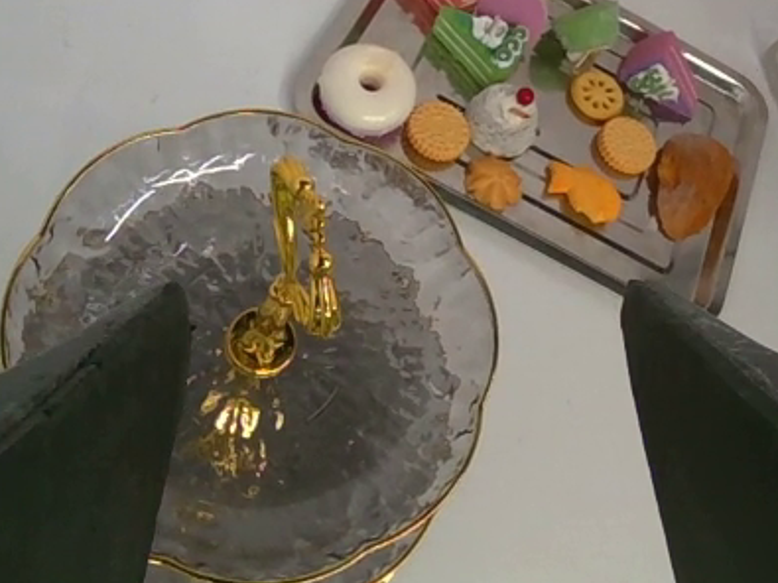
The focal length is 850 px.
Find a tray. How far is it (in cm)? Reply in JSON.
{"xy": [623, 253], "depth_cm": 62.6}
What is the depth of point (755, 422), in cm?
9.3
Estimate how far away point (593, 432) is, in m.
0.557
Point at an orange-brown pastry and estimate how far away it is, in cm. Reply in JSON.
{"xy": [692, 166], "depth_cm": 65.5}
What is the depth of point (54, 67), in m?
0.569
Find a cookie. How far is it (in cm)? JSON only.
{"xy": [438, 127], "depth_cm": 61.7}
